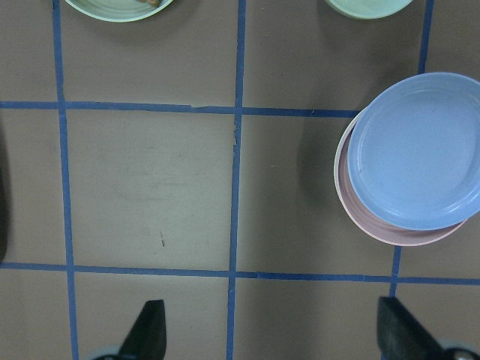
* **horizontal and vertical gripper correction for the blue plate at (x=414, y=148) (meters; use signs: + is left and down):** [-0.220, -0.069]
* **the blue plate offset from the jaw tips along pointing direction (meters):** 0.315
